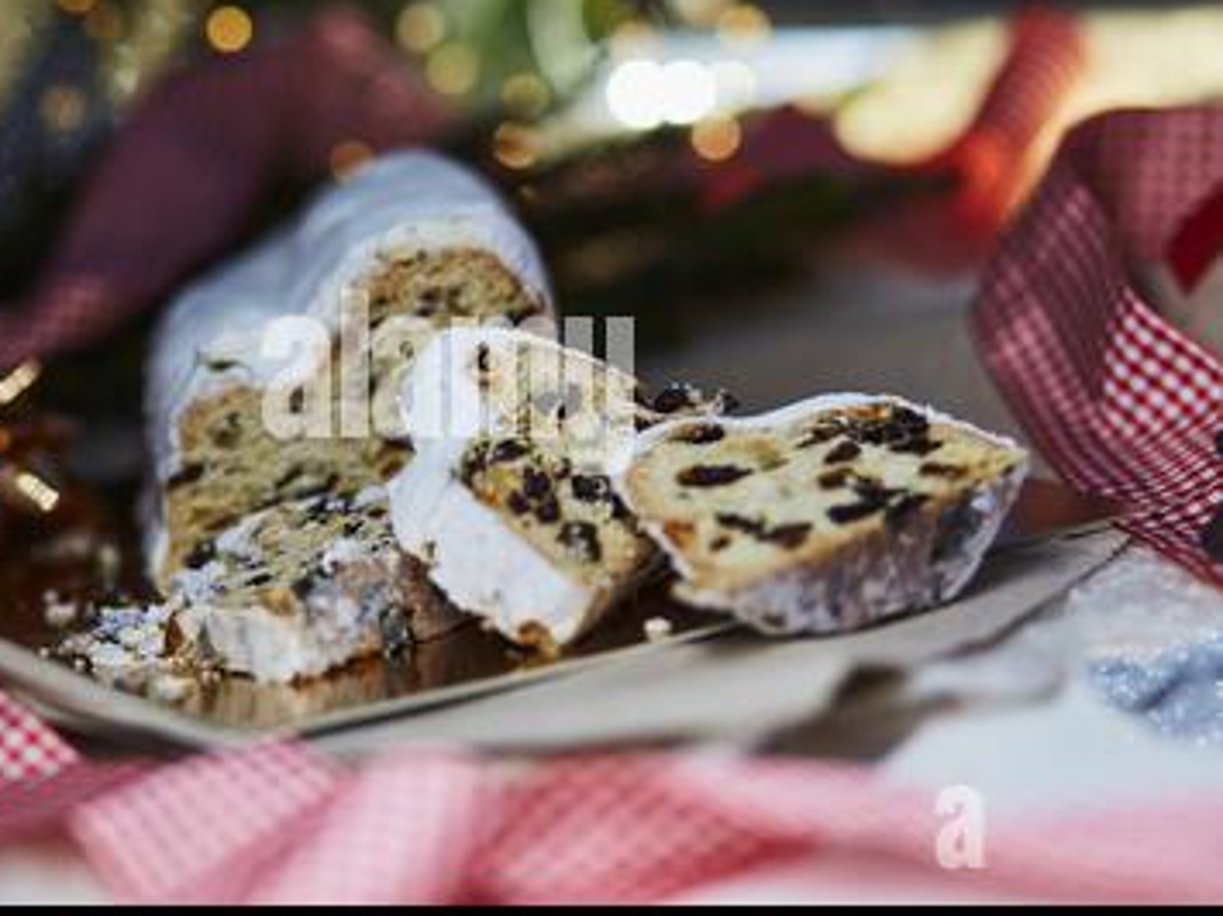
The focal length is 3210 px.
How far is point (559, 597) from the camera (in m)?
0.756
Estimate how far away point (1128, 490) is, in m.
0.843
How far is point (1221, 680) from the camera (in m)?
0.759
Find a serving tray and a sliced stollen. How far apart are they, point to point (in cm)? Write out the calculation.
Serving tray: pixel (380, 680), depth ≈ 76.2 cm
Sliced stollen: pixel (322, 346), depth ≈ 87.0 cm
Difference across the image ≈ 8.4 cm
Depth difference = 87.0 − 76.2 = 10.8 cm
Distance = √(difference across the image² + depth difference²) = √(8.4² + 10.8²) = 13.7 cm
